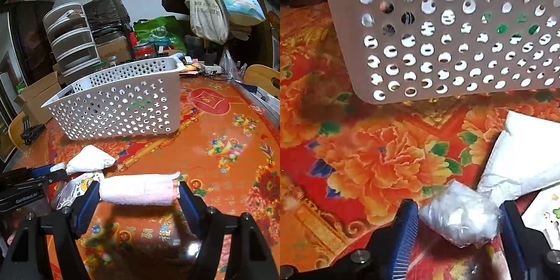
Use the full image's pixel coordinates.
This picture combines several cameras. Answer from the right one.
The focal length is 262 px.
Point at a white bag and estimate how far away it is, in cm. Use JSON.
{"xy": [460, 219], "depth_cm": 11.5}
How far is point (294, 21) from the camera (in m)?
0.321
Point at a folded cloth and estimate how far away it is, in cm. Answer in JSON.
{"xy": [543, 160], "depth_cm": 14.7}
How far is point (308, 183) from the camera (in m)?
0.154
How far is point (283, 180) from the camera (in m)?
0.152
